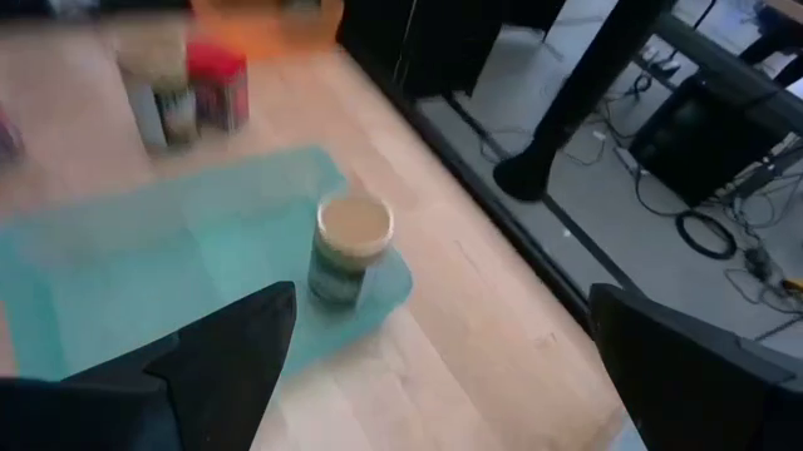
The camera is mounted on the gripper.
Tell me how far the end effector's fingertips are from the teal tray seen at (127,263). Reply in plain English. Answer: approx 34.7 cm
